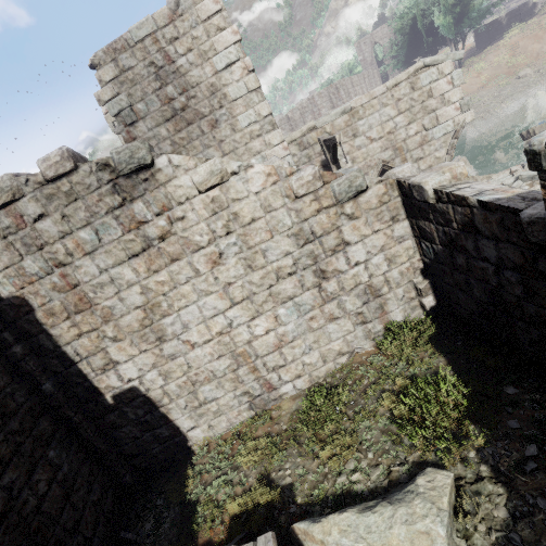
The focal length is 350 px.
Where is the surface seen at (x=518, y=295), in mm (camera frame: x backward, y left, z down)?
(-5348, -3684, 360)

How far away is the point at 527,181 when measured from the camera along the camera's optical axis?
1209 centimetres

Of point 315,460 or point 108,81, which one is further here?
point 108,81

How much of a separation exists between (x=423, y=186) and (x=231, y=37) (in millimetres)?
7515

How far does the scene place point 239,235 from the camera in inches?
283

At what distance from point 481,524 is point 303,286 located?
16.0 ft

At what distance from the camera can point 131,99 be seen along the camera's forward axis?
10.7 metres

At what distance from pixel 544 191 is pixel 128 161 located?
6.22 m

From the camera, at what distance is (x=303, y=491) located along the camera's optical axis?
5895 millimetres

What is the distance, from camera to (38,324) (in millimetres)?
7053

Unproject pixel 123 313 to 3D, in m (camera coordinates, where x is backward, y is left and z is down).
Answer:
(-7.23, 3.19, 0.87)

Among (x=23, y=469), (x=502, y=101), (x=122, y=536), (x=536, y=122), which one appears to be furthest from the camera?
(x=502, y=101)

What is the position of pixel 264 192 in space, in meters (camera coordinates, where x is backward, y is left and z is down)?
(-7.08, 0.19, -1.59)

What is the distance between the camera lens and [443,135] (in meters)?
12.2

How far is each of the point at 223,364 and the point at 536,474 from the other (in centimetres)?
572

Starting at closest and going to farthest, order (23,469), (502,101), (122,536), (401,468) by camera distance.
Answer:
(401,468) → (23,469) → (122,536) → (502,101)

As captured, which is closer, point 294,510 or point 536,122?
point 294,510

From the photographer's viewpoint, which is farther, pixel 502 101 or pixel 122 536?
pixel 502 101

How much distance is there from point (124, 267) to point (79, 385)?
9.76ft

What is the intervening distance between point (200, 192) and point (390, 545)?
636 centimetres

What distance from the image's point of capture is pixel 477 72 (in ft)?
123

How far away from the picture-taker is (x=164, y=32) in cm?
1020

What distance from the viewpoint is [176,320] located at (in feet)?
24.4
